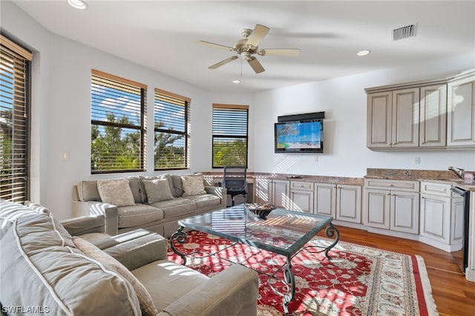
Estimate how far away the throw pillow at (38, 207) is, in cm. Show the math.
Edge pixels: (23, 201), (50, 212)
True span ≈ 19.9 cm
Span in pixels = √((50 − 23)² + (212 − 201)²) = 29 px
Focal length ≈ 230 px
Depth = focal length × true span / span in pixels = 230 × 19.9 / 29 = 157.8 cm
